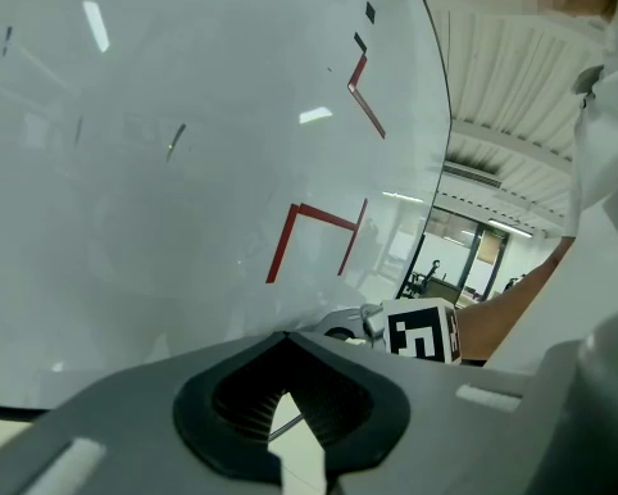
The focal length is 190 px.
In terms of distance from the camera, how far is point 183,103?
0.079 meters

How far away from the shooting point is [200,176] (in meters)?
0.105

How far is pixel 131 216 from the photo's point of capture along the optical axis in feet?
0.266

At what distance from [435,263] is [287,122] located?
4.256 m

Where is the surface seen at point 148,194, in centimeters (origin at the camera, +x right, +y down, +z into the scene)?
(-8.9, -3.0, 8.5)

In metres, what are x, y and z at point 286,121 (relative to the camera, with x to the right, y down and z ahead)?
(-0.016, -0.100, 0.135)

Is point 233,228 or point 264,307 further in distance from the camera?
point 264,307

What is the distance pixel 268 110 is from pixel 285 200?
7.4 cm

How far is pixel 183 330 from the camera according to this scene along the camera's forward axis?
0.429 feet

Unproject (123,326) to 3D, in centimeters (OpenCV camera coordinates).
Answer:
(-12.3, 5.6, 9.2)

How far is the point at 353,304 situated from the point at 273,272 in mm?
276

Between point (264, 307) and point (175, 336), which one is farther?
point (264, 307)

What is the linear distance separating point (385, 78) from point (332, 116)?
0.146m

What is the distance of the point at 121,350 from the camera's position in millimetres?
93

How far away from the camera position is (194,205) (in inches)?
4.26

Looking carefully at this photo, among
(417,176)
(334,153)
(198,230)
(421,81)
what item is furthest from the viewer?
(417,176)

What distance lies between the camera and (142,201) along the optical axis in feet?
0.275

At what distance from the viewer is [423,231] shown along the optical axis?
79.1 centimetres

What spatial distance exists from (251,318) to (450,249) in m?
4.658

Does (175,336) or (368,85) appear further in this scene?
(368,85)

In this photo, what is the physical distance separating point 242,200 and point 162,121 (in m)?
0.074

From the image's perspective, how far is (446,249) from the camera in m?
3.722

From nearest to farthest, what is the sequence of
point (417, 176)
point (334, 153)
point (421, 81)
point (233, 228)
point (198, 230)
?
point (198, 230) < point (233, 228) < point (334, 153) < point (421, 81) < point (417, 176)
